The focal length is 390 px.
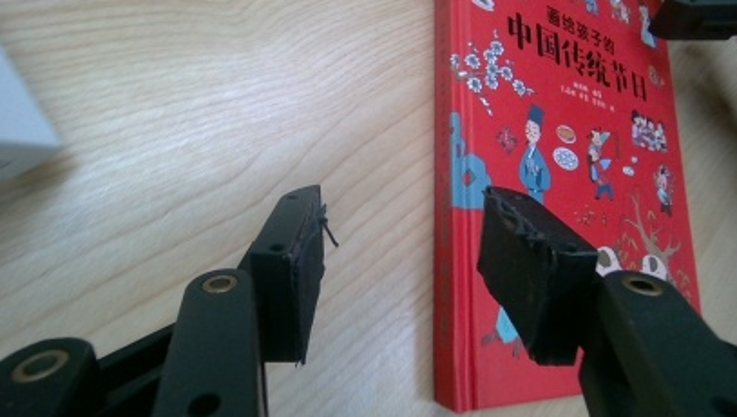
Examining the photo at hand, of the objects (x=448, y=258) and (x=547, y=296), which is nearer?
(x=547, y=296)

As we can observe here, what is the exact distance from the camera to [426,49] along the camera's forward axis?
0.165 metres

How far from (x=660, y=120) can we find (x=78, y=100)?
0.905 feet

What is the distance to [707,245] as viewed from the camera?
25.2 cm

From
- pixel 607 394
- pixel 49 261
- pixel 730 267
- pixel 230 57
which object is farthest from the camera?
pixel 730 267

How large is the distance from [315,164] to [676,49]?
29.2 cm

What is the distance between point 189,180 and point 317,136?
0.044 meters

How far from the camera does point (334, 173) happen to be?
5.25 inches

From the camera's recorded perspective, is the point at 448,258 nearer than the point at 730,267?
Yes

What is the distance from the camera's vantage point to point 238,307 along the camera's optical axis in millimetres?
63

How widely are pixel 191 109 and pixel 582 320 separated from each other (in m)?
0.112

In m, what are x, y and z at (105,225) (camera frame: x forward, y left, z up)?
(0.099, 0.068, -0.004)

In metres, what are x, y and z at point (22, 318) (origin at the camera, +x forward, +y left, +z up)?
(0.089, 0.080, -0.025)

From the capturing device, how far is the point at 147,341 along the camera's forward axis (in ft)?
0.219

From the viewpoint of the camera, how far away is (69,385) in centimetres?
4.9

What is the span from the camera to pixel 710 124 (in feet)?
0.934

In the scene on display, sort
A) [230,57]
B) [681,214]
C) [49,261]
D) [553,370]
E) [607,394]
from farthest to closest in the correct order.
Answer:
1. [681,214]
2. [553,370]
3. [230,57]
4. [49,261]
5. [607,394]

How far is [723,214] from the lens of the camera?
0.270 metres

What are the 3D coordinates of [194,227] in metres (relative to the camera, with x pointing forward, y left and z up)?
(0.110, 0.049, -0.005)

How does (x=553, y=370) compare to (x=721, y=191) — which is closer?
(x=553, y=370)

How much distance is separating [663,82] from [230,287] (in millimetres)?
277

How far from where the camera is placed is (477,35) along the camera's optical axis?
16.4 cm

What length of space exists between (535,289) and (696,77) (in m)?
0.314
